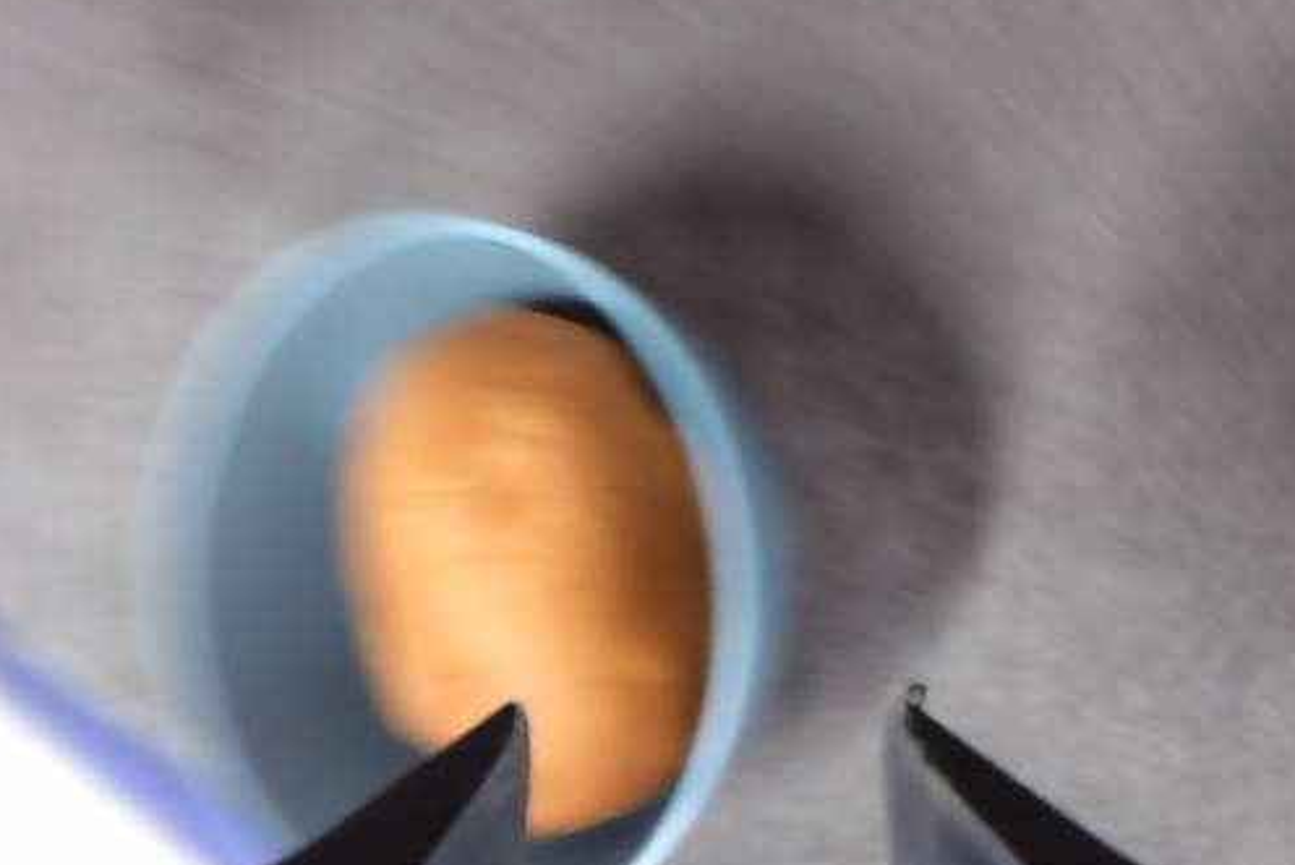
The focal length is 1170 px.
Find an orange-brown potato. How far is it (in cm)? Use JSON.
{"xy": [523, 534], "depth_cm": 18.2}
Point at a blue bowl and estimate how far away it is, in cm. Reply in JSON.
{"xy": [249, 625], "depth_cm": 22.9}
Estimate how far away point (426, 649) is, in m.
0.190
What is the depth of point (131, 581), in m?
0.307
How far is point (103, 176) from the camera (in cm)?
30.4
